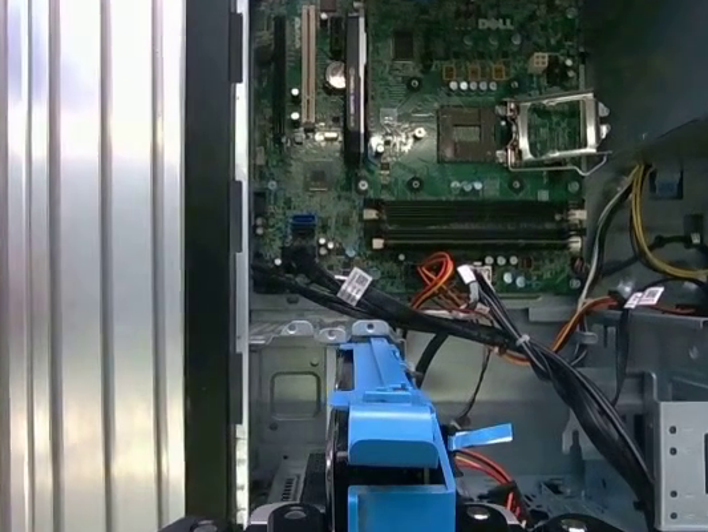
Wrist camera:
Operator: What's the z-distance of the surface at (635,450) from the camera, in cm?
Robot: It's roughly 28.3 cm from the lens.
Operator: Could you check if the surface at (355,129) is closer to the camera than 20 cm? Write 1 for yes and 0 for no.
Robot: 0
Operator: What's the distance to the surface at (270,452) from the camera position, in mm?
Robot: The depth is 391 mm.
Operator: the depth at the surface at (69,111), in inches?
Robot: 15.8 in from the camera.
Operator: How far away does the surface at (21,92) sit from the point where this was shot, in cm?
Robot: It's 39.9 cm away.
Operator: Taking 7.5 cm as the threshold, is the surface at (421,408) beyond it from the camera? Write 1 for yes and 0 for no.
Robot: 1
